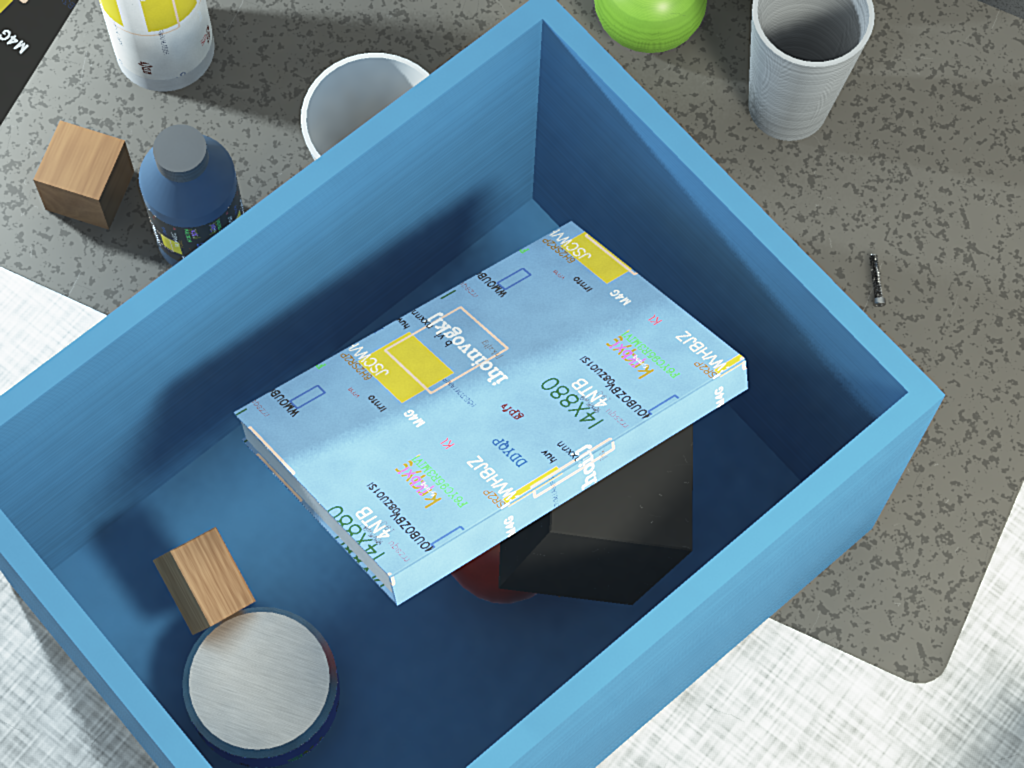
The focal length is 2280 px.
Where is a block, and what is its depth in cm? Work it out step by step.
Location: (204, 580)
Edges: (184, 543), (224, 618)
Span in the image = √((224 - 184)² + (618 - 543)²) = 85 px
Actual span ≈ 4.6 cm
Distance from the camera = focal length · actual span / span in the image = 2280 · 4.6 / 85 = 123.4 cm
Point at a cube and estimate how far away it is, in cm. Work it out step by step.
Location: (84, 174)
Edges: (42, 160), (126, 188)
Span in the image = √((126 - 42)² + (188 - 160)²) = 89 px
Actual span ≈ 5.4 cm
Distance from the camera = focal length · actual span / span in the image = 2280 · 5.4 / 89 = 138.3 cm
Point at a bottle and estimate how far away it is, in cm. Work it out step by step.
Location: (188, 190)
Edges: (145, 204), (235, 176)
Span in the image = √((235 - 145)² + (204 - 176)²) = 94 px
Actual span ≈ 5.4 cm
Distance from the camera = focal length · actual span / span in the image = 2280 · 5.4 / 94 = 131.0 cm
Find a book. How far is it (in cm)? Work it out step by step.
Location: (488, 408)
Edges: (310, 512), (662, 294)
Span in the image = √((662 - 310)² + (512 - 294)²) = 414 px
Actual span ≈ 21.5 cm
Distance from the camera = focal length · actual span / span in the image = 2280 · 21.5 / 414 = 118.4 cm
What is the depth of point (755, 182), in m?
1.41
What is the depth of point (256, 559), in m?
1.31
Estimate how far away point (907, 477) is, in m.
1.34
